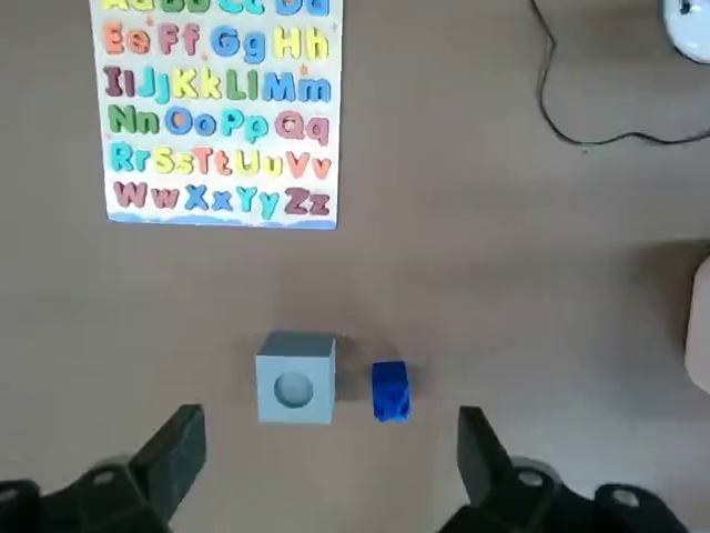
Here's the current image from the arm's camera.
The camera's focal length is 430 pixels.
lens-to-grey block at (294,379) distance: 0.534 m.
